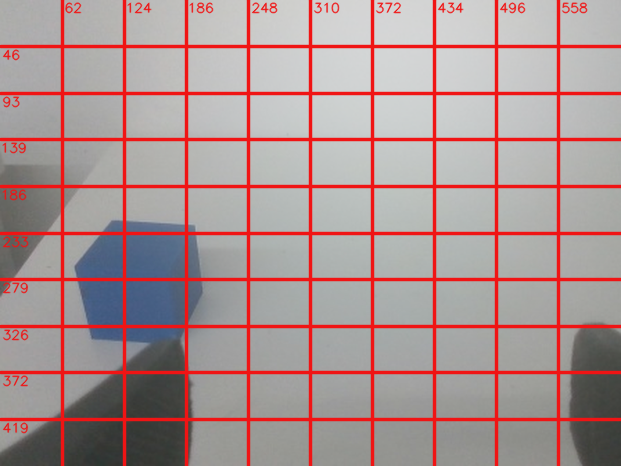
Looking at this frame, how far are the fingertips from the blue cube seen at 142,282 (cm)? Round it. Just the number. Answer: 26
